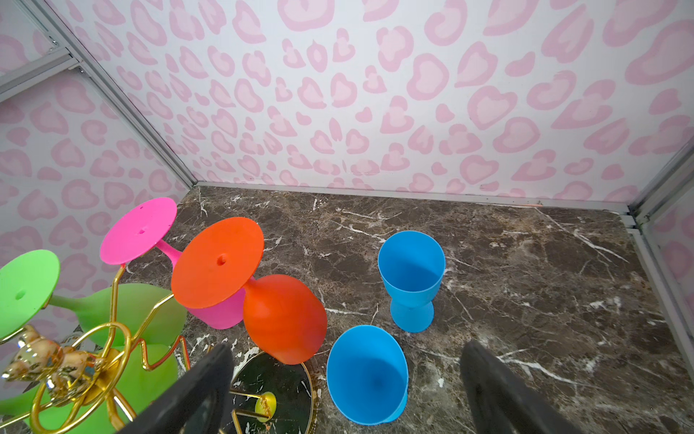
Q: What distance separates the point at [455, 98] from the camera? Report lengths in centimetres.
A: About 43.1 centimetres.
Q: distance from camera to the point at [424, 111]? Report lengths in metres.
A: About 0.464 metres.
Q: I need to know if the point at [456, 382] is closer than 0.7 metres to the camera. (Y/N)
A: Y.
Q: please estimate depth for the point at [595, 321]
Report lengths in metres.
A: About 0.363 metres.
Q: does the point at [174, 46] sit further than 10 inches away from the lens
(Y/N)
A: Y.
